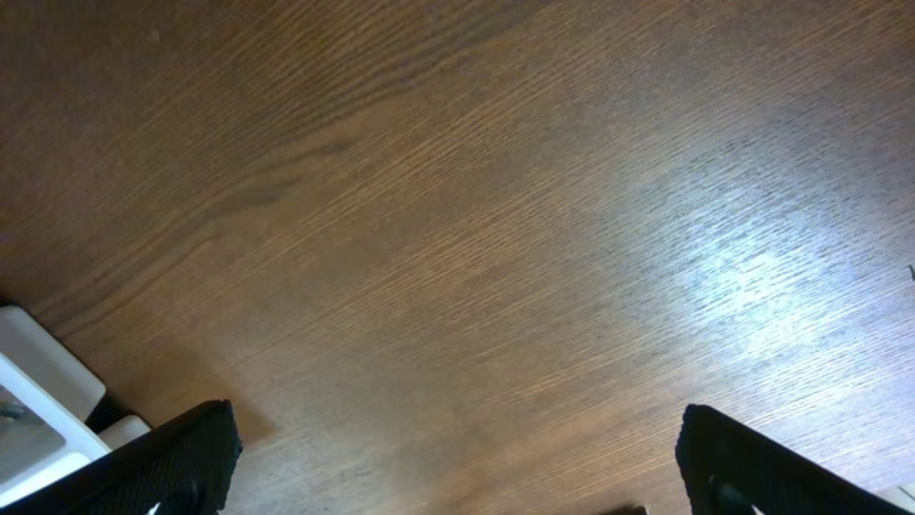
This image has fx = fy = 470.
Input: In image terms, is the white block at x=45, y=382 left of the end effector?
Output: yes
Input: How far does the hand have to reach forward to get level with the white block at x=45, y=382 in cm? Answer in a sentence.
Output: The remaining forward travel before the fingers are even with the white block at x=45, y=382 is 15.2 cm.
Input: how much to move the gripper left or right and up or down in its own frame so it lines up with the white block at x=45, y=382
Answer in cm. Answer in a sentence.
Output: The sideways and vertical offset from the gripper's axis to the white block at x=45, y=382 is 25.3 cm to the left and 11.8 cm down.
